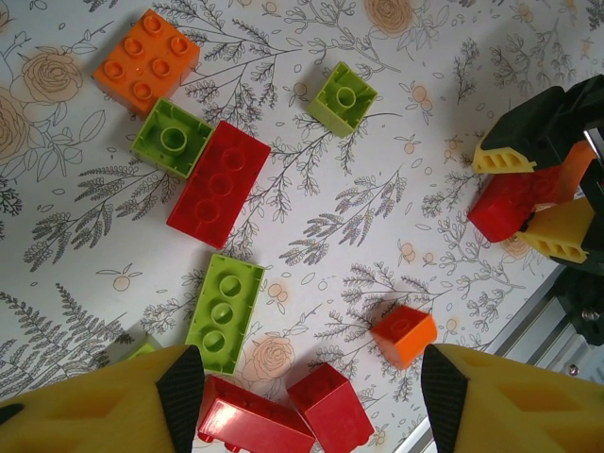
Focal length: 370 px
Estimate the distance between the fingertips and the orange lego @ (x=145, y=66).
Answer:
The fingertips are 175 millimeters from the orange lego @ (x=145, y=66).
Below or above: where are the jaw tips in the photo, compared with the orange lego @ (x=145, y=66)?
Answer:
The jaw tips appear below the orange lego @ (x=145, y=66) in the photo.
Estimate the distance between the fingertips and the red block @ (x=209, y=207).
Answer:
The fingertips are 125 millimeters from the red block @ (x=209, y=207).
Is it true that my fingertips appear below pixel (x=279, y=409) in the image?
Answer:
No.
